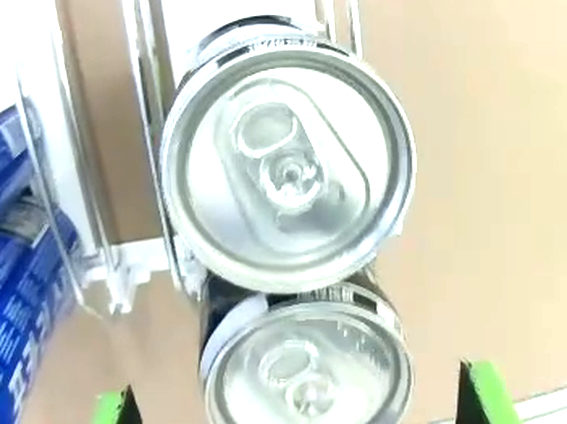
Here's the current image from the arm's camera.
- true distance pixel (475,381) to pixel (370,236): 4.1cm
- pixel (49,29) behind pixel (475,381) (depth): 10.9cm
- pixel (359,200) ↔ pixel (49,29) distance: 17.6cm
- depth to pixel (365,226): 12.9cm
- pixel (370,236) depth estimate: 13.0cm
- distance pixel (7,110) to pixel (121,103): 5.7cm
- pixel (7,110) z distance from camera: 20.8cm
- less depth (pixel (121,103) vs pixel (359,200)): Pixel (359,200)
